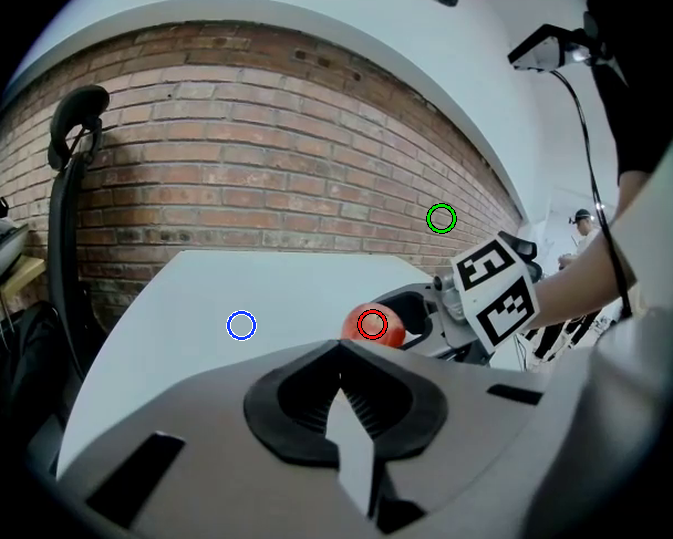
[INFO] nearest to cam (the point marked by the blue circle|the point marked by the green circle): The point marked by the blue circle.
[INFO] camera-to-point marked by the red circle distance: 17.5 centimetres.
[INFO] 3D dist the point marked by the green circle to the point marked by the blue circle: 96.7 centimetres.
